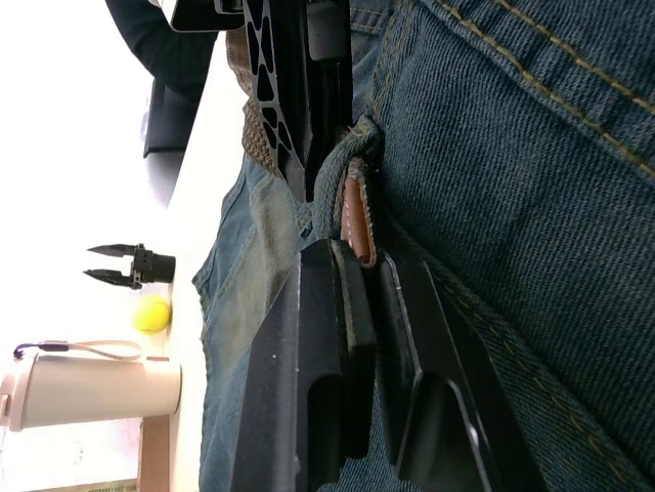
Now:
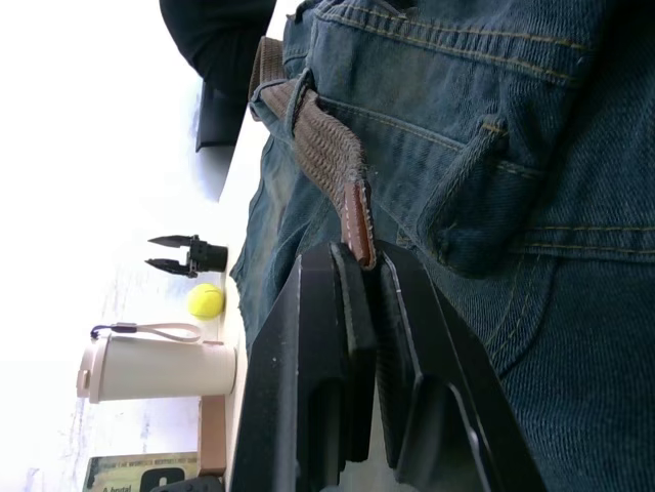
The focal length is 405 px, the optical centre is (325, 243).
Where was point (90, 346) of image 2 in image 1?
[13, 368]
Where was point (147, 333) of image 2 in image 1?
[81, 351]
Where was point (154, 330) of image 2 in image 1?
[88, 348]
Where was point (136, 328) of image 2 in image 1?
[68, 346]
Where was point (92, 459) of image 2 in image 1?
out of view
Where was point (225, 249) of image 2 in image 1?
[173, 259]
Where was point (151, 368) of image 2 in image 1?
[85, 389]
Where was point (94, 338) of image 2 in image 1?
[18, 358]
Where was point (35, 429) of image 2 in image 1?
out of view
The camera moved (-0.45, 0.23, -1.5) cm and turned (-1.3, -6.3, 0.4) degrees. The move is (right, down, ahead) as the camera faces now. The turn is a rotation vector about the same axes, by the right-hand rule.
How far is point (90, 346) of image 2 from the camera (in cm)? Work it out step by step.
Match in image 1: (13, 368)
Lens distortion: small
Without the rotation = (13, 368) rotated by (1.3, 6.3, -0.4) degrees = (81, 351)
Shift in x = 81 − 90 = -9 px, too small to triangulate
Depth ≈ 50.4 cm
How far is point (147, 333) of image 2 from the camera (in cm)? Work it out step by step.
Match in image 1: (81, 351)
Lens distortion: small
Without the rotation = (81, 351) rotated by (1.3, 6.3, -0.4) degrees = (140, 337)
Shift in x = 140 − 147 = -7 px, too small to triangulate
Depth ≈ 55.7 cm
